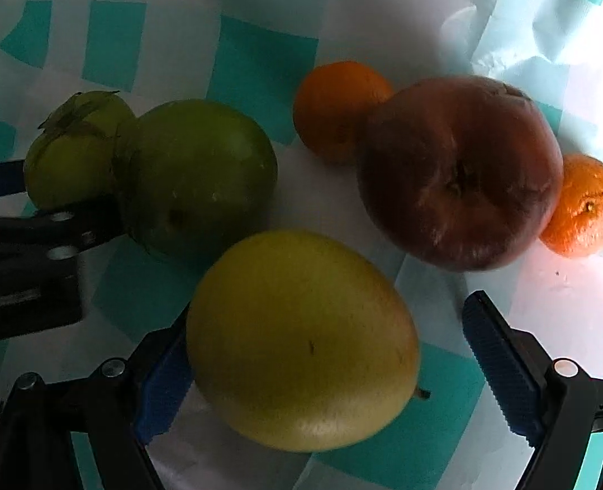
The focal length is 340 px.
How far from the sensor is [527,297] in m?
0.106

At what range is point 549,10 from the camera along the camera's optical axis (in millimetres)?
78

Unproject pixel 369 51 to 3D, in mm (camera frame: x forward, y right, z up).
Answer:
(120, 26, 77)

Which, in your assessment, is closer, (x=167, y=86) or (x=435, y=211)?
(x=435, y=211)

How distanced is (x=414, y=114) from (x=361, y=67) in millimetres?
42

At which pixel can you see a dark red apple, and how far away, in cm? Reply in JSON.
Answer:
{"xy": [458, 180], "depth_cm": 7.5}

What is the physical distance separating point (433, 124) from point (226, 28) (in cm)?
11.4

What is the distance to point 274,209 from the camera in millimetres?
139

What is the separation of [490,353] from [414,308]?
0.036m

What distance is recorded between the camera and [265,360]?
2.73 inches

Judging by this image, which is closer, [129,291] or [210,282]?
[210,282]

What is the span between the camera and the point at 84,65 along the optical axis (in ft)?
0.570

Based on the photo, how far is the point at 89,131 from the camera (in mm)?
112

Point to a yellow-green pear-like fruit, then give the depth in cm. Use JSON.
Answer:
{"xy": [301, 338], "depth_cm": 6.9}

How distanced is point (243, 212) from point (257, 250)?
2.4 centimetres

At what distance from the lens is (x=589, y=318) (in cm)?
9.6

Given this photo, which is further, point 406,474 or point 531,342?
point 406,474

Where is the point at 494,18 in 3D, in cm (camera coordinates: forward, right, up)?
(9.1, 6.9, 8.1)

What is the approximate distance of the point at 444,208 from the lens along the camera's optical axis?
0.253 feet
